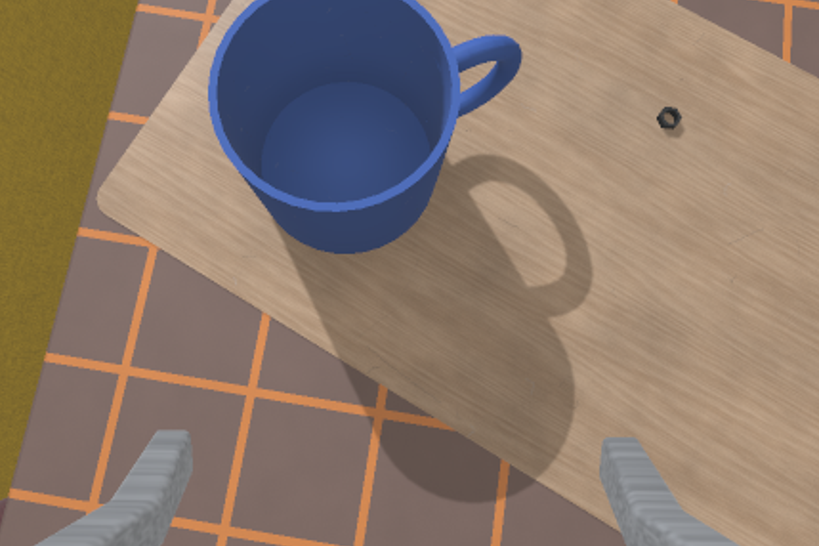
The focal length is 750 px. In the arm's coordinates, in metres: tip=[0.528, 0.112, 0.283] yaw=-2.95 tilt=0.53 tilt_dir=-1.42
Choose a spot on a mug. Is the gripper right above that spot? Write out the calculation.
Mug: pixel (344, 105)
Where the gripper would land: (384, 397)
Offset right in the picture ≈ -0.021 m
Offset up in the picture ≈ 0.138 m
Picture right, in the arm's axes = (cos(yaw), sin(yaw)) = (cos(-2.95), sin(-2.95)) = (-0.982, -0.190)
Picture up, in the arm's axes = (-sin(yaw), cos(yaw)) = (0.190, -0.982)
Move = offset right * picture right + offset up * picture up = -0.021 * (-0.982, -0.190) + 0.138 * (0.190, -0.982) = (0.047, -0.132) m
New position = tip + move = (0.528, 0.112) + (0.047, -0.132) = (0.575, -0.020) m
Length of the move = sqrt(0.047^2 + (-0.132)^2) = 0.140 m
Lined up (within 0.02 m)? 0.140 >= 0.02, so no
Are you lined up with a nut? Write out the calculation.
Nut: pixel (671, 111)
Where the gripper would land: (384, 397)
Offset right in the picture ≈ 0.140 m
Offset up in the picture ≈ 0.138 m
Picture right, in the arm's axes = (cos(yaw), sin(yaw)) = (cos(-2.95), sin(-2.95)) = (-0.982, -0.190)
Picture up, in the arm's axes = (-sin(yaw), cos(yaw)) = (0.190, -0.982)
Move = offset right * picture right + offset up * picture up = 0.140 * (-0.982, -0.190) + 0.138 * (0.190, -0.982) = (-0.111, -0.162) m
New position = tip + move = (0.528, 0.112) + (-0.111, -0.162) = (0.417, -0.050) m
Length of the move = sqrt((-0.111)^2 + (-0.162)^2) = 0.196 m
Lined up (within 0.02 m)? 0.196 >= 0.02, so no
